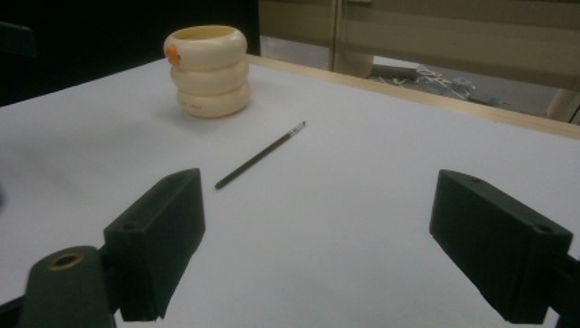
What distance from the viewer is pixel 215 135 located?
0.363 meters

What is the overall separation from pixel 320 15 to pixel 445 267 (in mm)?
1882

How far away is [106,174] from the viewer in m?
0.306

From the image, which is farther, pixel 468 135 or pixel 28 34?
pixel 468 135

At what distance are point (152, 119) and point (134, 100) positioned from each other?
83 mm

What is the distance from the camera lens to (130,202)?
0.273m

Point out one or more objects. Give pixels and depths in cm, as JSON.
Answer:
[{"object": "holder", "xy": [207, 70], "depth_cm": 36.2}, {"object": "brush", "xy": [260, 156], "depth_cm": 32.3}]

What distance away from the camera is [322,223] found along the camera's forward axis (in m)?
0.249

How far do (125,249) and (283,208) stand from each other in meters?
0.204

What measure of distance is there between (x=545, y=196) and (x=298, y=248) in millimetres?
234

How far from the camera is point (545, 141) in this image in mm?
344

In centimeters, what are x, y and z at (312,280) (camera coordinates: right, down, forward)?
(1.6, 8.2, 20.7)

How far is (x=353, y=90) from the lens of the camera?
1.533 feet

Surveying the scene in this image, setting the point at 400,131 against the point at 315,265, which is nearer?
the point at 315,265

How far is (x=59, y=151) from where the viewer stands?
1.124 ft

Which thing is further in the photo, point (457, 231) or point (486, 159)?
point (486, 159)

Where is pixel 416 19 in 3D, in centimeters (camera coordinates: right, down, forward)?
(66.8, -75.8, 155.4)

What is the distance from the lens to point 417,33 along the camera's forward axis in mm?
1580
